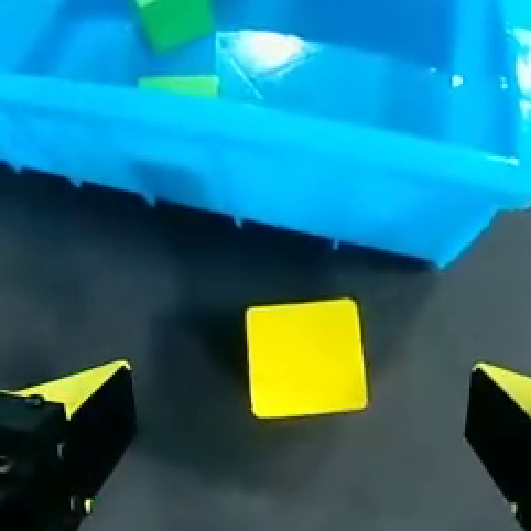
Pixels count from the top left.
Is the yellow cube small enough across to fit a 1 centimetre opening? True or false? false
